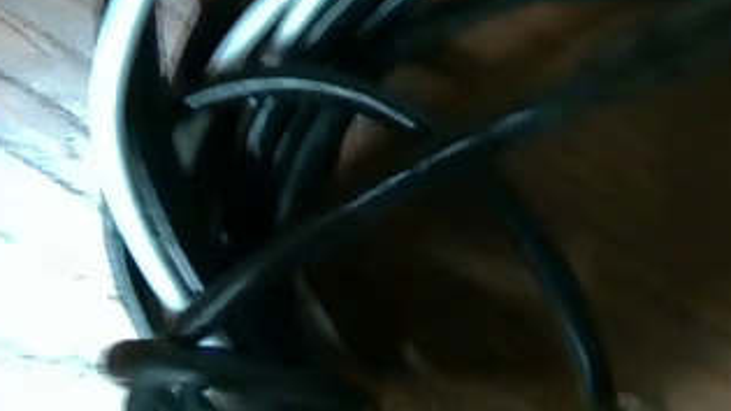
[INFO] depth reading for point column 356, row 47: 4.2 inches.
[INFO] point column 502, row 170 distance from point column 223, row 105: 1.6 inches.
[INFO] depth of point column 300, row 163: 4.2 inches.
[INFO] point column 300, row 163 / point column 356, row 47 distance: 0.7 inches.
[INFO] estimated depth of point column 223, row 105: 4.2 inches.
